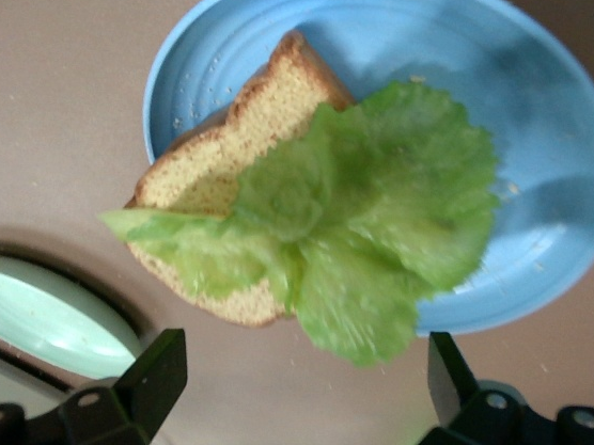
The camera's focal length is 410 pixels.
do i go right to grab the lettuce leaf at [359, 220]? Reply YES or NO.
YES
From the gripper's perspective, how far above or below its aim is the lettuce leaf at [359, 220]? Give it in inches. Round it. Spell it out.
up by two inches
